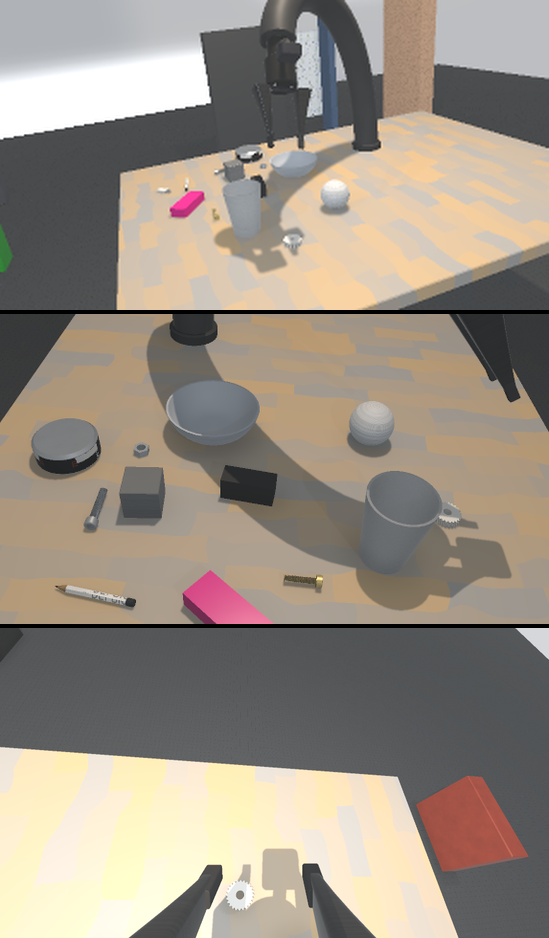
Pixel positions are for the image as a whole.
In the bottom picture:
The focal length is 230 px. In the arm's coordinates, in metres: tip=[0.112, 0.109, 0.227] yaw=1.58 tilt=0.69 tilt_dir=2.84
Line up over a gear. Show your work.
Gear: at (245, 898)
Going straight down, the gripper lands at: (235, 896)
Error right in the picture: about 0.013 m
Error up in the picture: about -0.002 m
Picture right, in the arm's axes = (cos(yaw), sin(yaw)) = (cos(1.58), sin(1.58)) = (-0.009, 1.000)
Picture up, in the arm's axes = (-sin(yaw), cos(yaw)) = (-1.000, -0.009)
Move = error right * picture right + error up * picture up = 0.013 * (-0.009, 1.000) + (-0.002) * (-1.000, -0.009) = (0.002, 0.013) m
Goal = tip + move = (0.112, 0.109) + (0.002, 0.013) = (0.114, 0.122) m
Length of the move = sqrt(0.002^2 + 0.013^2) = 0.013 m
Lined up before the move (within 0.02 m)? 0.013 < 0.02, so yes
